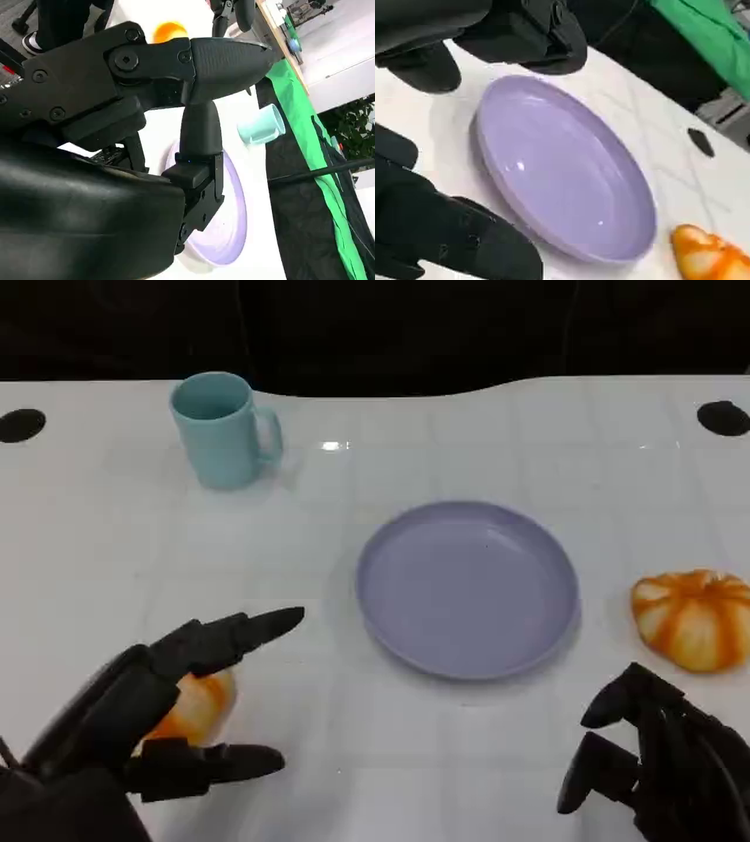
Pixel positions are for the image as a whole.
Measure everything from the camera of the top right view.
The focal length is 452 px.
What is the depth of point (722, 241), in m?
0.457
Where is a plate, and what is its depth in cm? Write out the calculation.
Location: (562, 170)
Endpoints: (490, 84), (636, 259)
Span in pixels = sqrt((636 - 490)^2 + (259 - 84)^2) = 228 px
True span ≈ 19.3 cm
Distance = focal length * true span / span in pixels = 452 * 19.3 / 228 = 38.3 cm
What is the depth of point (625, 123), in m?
0.576
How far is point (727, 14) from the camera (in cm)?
102.6
